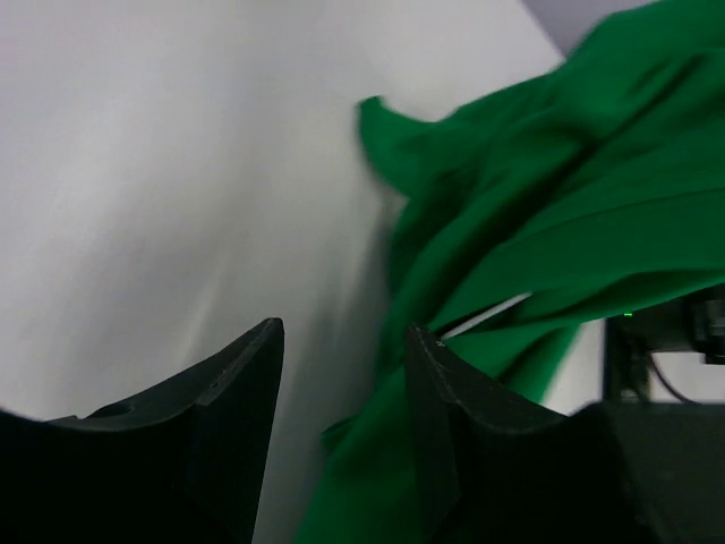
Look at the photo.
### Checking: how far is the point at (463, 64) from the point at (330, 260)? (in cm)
21.4

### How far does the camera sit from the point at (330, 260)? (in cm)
23.1

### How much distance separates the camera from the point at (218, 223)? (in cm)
19.4

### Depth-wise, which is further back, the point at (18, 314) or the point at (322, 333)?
point at (322, 333)

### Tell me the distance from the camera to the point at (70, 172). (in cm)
15.9

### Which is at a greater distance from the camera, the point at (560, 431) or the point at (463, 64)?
point at (463, 64)

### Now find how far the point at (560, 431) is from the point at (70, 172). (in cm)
17.9

